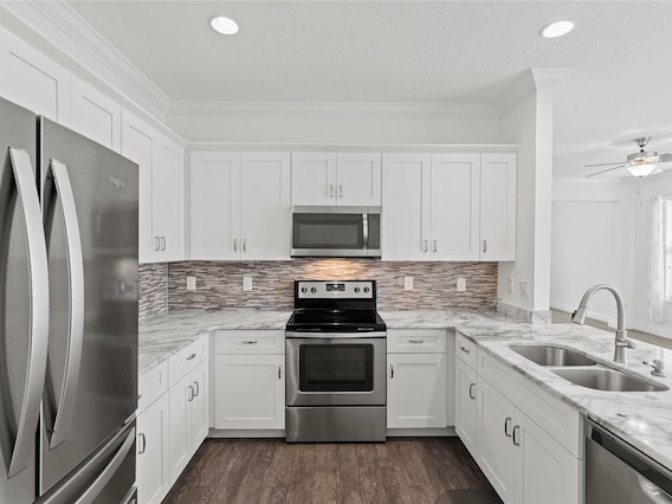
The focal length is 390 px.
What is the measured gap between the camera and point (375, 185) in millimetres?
3144

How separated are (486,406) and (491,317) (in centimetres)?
96

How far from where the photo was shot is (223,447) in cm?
284

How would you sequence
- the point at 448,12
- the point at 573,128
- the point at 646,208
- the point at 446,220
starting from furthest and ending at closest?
the point at 646,208
the point at 573,128
the point at 446,220
the point at 448,12

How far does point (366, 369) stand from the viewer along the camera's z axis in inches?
113

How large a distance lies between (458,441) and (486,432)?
0.74 m

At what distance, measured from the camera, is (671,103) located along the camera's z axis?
127 inches

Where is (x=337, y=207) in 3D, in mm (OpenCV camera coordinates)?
(17, -357, 3135)

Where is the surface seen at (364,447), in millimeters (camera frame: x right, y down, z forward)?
(212, 1418, 2812)

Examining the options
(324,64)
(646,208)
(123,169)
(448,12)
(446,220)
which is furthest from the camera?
(646,208)

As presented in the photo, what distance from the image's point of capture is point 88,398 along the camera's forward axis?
1.18m

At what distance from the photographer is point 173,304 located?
137 inches

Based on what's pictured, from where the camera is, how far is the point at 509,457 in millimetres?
1946

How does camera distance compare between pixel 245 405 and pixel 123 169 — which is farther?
pixel 245 405

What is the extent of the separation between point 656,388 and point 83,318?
2.09 m

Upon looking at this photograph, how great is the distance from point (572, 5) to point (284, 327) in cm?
256

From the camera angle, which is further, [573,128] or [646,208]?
[646,208]

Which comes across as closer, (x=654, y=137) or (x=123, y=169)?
(x=123, y=169)

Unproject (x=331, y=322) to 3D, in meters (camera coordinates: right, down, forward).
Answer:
(-0.03, 0.53, 2.95)

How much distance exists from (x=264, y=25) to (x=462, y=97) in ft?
5.70

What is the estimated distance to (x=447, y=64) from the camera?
8.42 feet

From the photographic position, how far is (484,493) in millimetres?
2254

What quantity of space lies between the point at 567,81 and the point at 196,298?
3427 mm
